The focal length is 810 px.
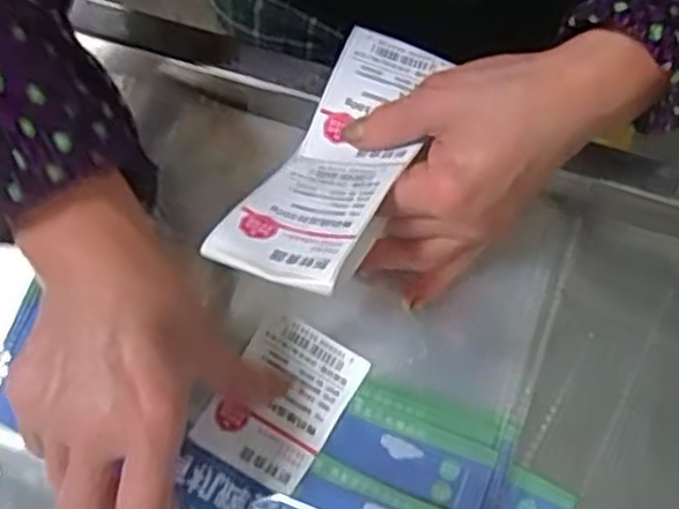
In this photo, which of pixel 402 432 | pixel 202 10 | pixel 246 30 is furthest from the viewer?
pixel 202 10

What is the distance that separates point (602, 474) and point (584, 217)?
133mm

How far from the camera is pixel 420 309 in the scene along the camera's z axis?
424 millimetres

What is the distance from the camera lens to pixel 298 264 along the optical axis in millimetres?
350

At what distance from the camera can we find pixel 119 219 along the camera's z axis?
1.104 ft

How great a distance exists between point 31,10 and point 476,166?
191 millimetres

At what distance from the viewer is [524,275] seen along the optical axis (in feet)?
1.392

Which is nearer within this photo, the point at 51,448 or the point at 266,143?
the point at 51,448

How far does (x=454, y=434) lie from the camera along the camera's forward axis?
40.7 centimetres

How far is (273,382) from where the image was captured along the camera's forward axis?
0.402 meters

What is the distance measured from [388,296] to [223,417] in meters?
0.104

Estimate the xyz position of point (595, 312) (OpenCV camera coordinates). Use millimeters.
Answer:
(133, 30, 416)

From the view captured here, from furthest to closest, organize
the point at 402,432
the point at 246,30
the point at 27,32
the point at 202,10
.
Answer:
the point at 202,10, the point at 246,30, the point at 402,432, the point at 27,32

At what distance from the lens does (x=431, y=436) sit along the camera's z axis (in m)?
0.407

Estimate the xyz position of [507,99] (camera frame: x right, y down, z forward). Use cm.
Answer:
(7.3, -6.7, 35.3)

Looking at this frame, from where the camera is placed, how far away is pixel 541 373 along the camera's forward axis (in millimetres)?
410

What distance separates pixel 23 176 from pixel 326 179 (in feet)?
0.450

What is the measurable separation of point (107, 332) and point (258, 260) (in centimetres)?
6.9

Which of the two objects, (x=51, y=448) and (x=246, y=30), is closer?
(x=51, y=448)

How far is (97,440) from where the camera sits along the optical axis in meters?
0.335

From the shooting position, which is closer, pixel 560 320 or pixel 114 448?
pixel 114 448

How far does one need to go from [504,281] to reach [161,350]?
0.184m

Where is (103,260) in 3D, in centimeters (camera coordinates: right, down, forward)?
(-9.6, 0.2, 33.6)
